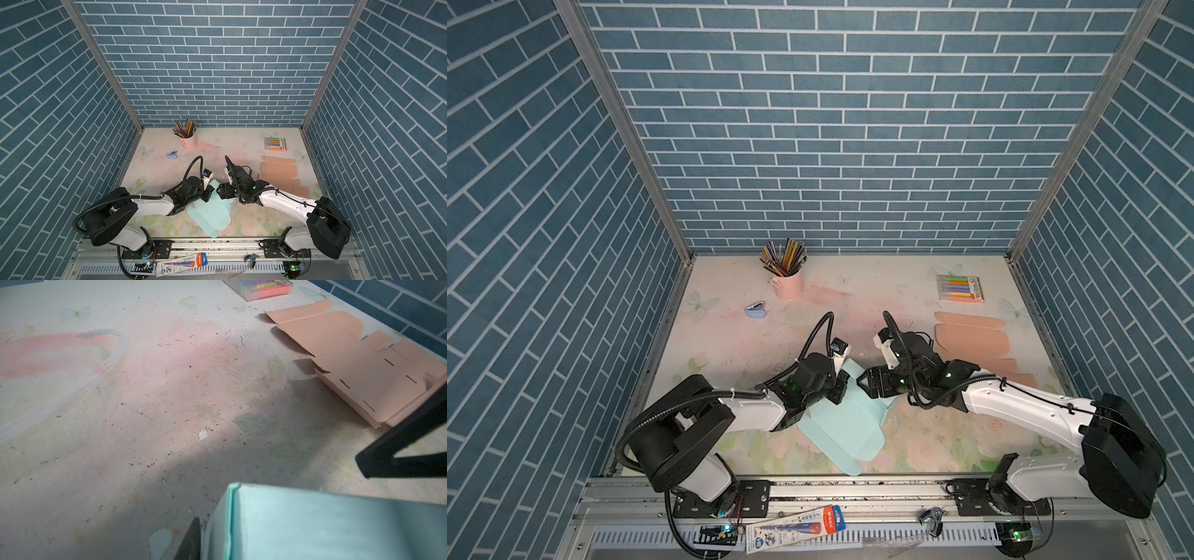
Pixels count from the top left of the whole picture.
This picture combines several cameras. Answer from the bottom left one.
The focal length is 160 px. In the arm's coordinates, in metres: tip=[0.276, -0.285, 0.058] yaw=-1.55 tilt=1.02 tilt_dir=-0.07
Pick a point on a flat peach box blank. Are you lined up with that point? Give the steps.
Flat peach box blank: pixel (362, 377)
Spot straight below the gripper: (208, 527)
Error right in the image ≈ 0.262 m
Error up in the image ≈ 0.209 m
Image right, in the arm's axes = (cos(yaw), sin(yaw)) = (cos(-1.55), sin(-1.55)) = (0.021, -1.000)
Image up, in the arm's axes = (-sin(yaw), cos(yaw)) = (1.000, 0.021)
Move = error right × image right + error up × image up = 0.262 × (0.021, -1.000) + 0.209 × (1.000, 0.021) = (0.215, -0.258) m
Goal = tip + move = (0.276, -0.285) + (0.215, -0.258) = (0.491, -0.543) m
Distance to move = √(0.215² + (-0.258)²) = 0.336 m
Lined up (within 0.02 m)? 0.336 ≥ 0.02, so no
